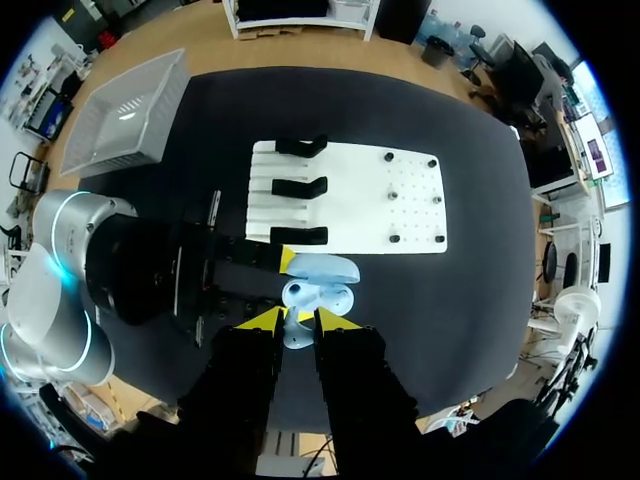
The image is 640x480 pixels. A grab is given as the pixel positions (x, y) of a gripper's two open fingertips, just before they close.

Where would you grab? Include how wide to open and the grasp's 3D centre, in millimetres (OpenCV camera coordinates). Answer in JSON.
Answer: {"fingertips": [[298, 207], [299, 176]], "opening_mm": 43, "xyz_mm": [-10, -54, 271]}

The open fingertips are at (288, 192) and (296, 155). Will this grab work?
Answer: No

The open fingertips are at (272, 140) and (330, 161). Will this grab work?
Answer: Yes

